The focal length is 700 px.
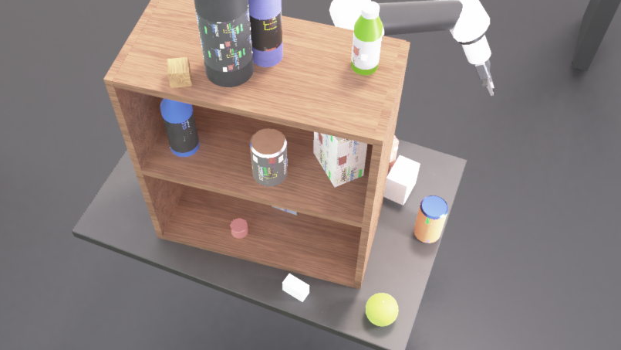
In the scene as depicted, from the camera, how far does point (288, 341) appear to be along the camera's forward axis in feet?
8.133

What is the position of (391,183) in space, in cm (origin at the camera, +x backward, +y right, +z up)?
(-174.4, 20.2, -2.1)

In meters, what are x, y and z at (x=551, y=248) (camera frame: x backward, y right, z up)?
(-2.704, 0.931, -0.283)

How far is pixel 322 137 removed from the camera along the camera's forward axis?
1.414 metres

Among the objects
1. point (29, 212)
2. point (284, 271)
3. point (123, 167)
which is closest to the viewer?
point (284, 271)

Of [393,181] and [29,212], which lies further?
[29,212]

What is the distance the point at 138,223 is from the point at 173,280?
2.958 ft

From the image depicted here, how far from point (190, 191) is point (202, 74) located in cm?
57.8

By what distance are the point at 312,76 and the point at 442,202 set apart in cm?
54.9

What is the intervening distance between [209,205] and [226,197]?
4.8cm

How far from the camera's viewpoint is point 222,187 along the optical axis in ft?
4.804

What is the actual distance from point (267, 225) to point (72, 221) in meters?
1.316

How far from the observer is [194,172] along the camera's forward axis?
1485mm

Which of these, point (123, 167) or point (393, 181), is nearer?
point (393, 181)

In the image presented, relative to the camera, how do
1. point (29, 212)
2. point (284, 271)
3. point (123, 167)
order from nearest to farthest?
point (284, 271), point (123, 167), point (29, 212)

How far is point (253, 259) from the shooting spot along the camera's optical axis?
1.688 metres

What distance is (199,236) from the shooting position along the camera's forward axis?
1717 millimetres

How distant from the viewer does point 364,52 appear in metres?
1.225

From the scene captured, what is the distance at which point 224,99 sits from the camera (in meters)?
1.236

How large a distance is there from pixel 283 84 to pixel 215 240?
586mm

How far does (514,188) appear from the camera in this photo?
2862mm

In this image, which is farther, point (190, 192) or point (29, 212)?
point (29, 212)

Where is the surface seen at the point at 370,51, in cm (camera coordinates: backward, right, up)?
(-122.2, 10.5, 21.6)
